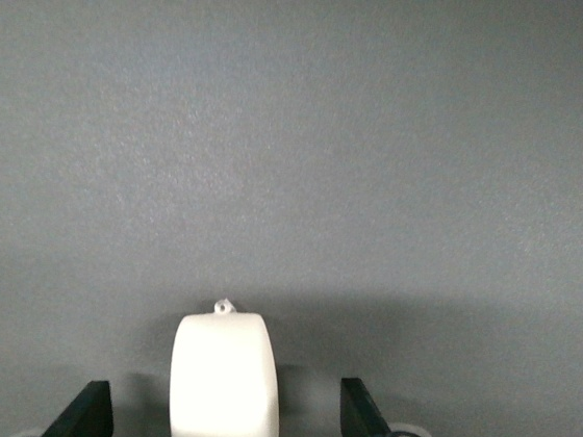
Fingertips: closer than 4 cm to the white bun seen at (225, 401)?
Yes.
